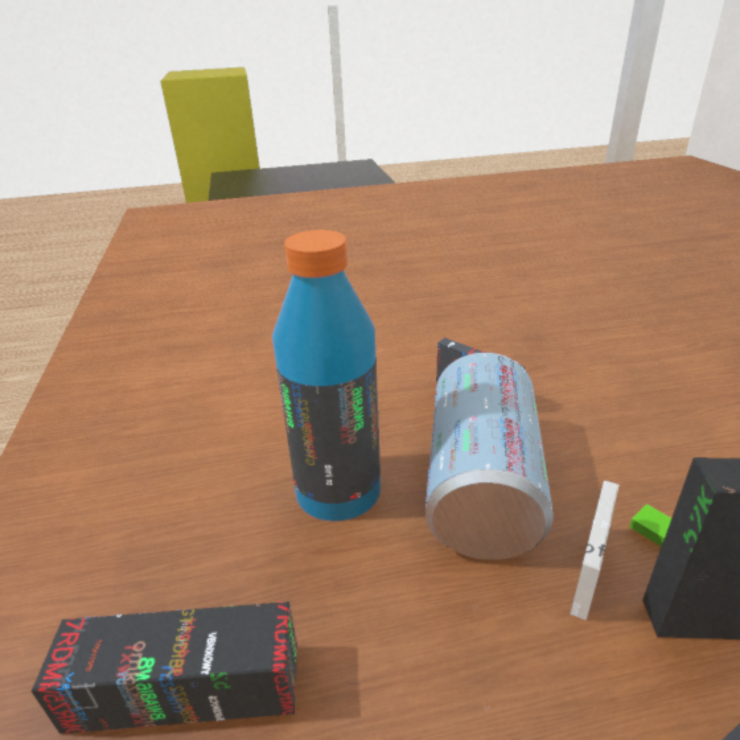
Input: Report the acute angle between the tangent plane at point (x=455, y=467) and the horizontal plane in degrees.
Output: 34
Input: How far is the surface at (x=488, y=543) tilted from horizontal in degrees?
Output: 90
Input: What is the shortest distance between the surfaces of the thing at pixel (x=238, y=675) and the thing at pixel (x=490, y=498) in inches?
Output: 3.4
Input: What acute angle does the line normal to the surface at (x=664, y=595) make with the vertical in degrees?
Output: 90
